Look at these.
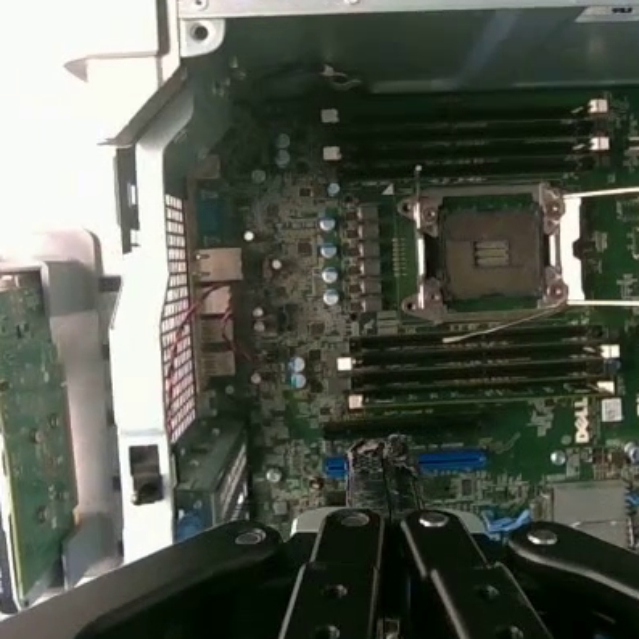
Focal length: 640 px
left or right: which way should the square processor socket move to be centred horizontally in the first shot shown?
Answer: left
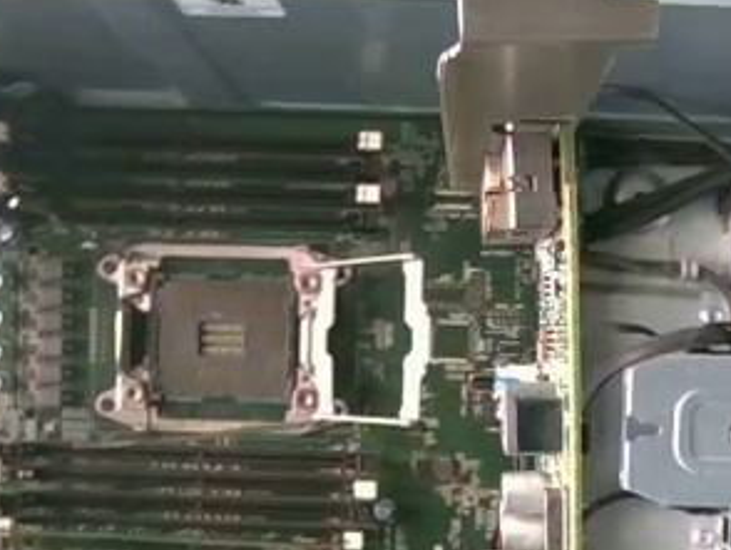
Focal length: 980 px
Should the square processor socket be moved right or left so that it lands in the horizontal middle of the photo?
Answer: right
